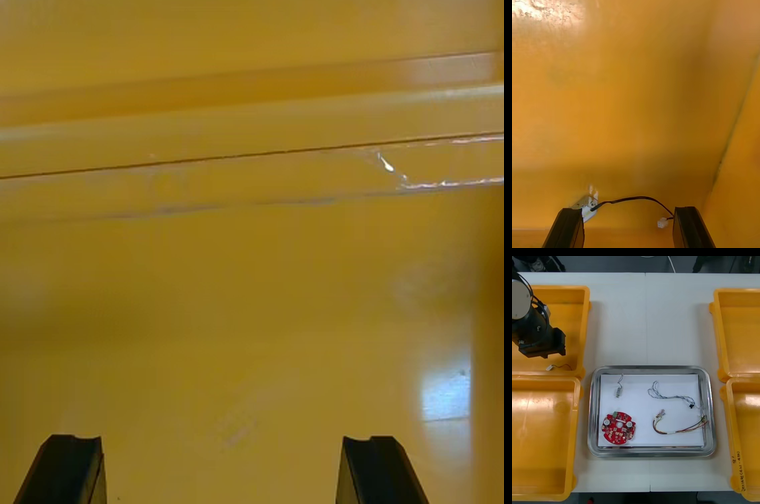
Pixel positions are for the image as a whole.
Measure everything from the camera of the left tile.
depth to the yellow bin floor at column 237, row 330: 25.1 cm
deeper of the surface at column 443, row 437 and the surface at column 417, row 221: the surface at column 443, row 437
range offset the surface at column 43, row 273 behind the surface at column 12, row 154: 8.5 cm
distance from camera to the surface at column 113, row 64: 20.3 cm
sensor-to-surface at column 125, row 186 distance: 15.7 cm
